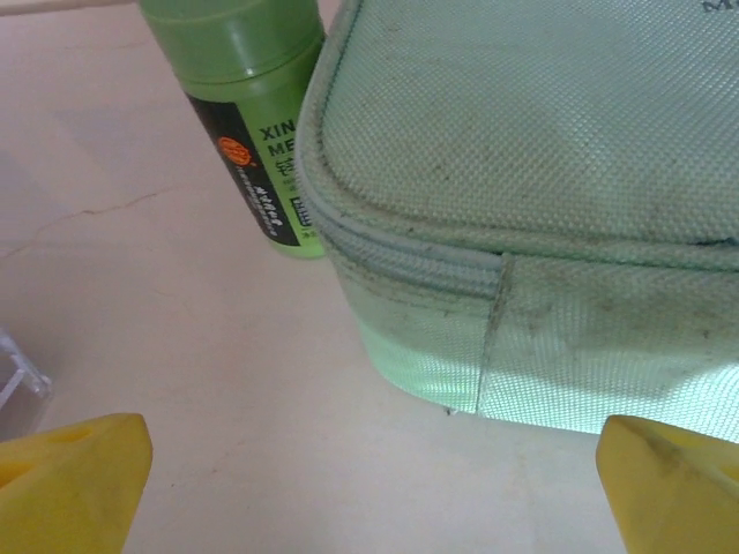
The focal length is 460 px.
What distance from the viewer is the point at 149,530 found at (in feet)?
0.488

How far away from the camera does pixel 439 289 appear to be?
9.8 centimetres

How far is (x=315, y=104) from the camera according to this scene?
11.5 cm

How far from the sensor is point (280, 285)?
0.639ft

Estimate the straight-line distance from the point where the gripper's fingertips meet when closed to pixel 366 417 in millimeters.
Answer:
66

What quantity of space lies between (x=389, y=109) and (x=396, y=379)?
8.5cm

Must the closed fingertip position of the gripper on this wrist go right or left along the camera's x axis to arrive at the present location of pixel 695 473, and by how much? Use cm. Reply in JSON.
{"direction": "right", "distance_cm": 4.8}

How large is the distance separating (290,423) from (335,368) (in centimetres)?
2.5

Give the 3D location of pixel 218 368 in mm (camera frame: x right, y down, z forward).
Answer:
(-58, 36, 178)

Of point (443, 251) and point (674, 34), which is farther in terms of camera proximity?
point (674, 34)

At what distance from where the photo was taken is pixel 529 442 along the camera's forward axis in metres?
0.145

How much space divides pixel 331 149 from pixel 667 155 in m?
0.070

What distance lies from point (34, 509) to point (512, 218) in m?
0.091

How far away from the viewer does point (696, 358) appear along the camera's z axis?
9.5 centimetres

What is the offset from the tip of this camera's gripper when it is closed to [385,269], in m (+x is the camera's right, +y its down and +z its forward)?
(0.003, -0.035, 0.006)

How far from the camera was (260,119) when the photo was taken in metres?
0.140

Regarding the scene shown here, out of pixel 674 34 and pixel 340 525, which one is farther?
pixel 340 525

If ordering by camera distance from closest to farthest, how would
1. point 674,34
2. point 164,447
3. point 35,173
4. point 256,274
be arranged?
point 674,34
point 164,447
point 256,274
point 35,173

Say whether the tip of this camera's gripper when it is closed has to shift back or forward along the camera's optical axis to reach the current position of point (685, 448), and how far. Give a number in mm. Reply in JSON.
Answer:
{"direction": "back", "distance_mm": 19}

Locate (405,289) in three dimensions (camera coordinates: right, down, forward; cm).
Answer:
(0.9, 0.3, 10.2)

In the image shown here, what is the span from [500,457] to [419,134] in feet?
0.338

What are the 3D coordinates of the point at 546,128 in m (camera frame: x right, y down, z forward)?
(0.041, -0.034, 0.102)

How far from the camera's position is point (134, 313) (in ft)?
0.653

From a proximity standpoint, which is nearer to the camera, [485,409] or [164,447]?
[485,409]

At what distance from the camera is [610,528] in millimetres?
129

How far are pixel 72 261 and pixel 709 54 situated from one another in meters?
0.259

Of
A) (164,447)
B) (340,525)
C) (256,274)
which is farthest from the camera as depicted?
(256,274)
